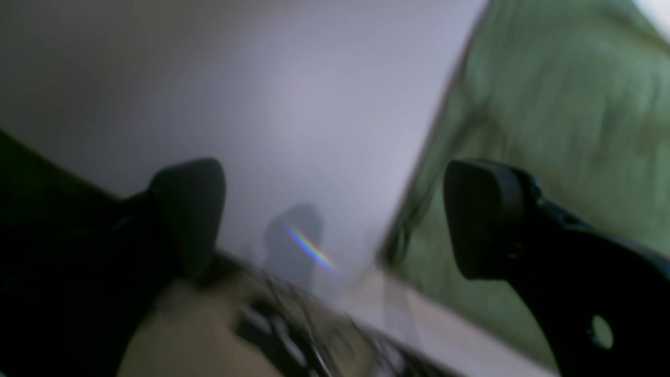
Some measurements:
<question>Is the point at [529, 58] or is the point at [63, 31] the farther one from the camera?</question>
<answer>The point at [529, 58], I'd say.</answer>
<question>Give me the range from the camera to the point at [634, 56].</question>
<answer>I'd estimate 9.9 in.</answer>
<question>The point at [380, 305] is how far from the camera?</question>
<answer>Maybe 7.6 in.</answer>
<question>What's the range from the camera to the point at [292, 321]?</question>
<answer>I'd estimate 7.4 in.</answer>
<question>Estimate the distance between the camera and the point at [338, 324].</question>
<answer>Around 7.5 in.</answer>
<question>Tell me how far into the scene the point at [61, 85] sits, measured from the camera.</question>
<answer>The camera is 7.4 in from the point at [61, 85].</answer>
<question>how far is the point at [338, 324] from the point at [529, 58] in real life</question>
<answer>10.0 in or so.</answer>
